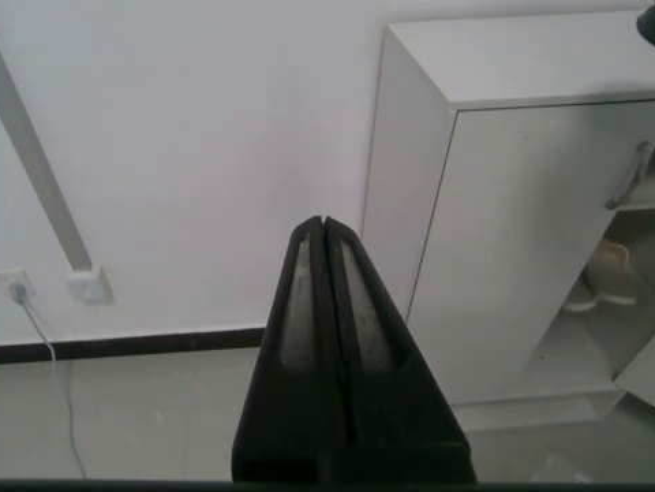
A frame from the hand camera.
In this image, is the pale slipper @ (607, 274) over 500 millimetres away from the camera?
yes

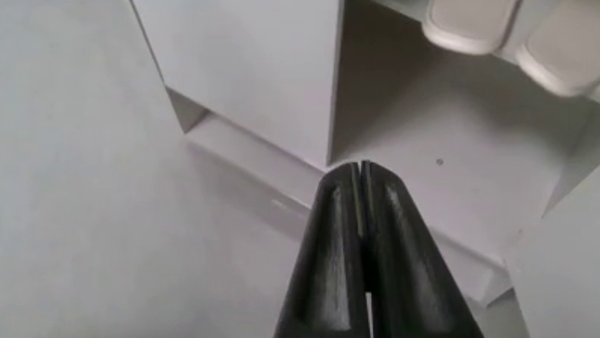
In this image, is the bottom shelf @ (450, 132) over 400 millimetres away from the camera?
yes

